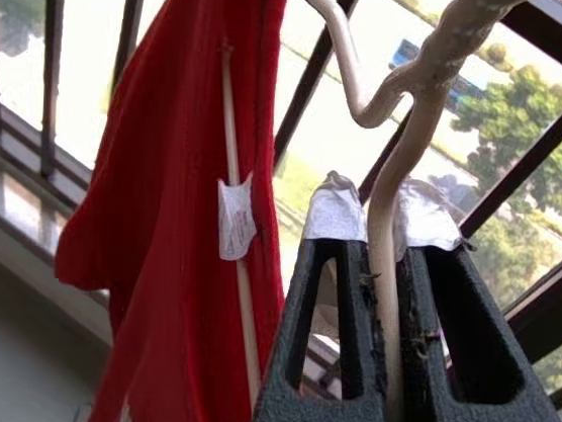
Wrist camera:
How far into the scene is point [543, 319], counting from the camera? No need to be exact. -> 0.67 meters from the camera.
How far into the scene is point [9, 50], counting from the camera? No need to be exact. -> 0.94 meters from the camera.
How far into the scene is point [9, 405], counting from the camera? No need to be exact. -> 1.07 meters from the camera.
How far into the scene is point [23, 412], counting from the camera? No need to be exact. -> 1.07 meters from the camera.
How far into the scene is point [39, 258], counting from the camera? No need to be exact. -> 1.01 meters from the camera.
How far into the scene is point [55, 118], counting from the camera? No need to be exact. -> 0.94 meters from the camera.
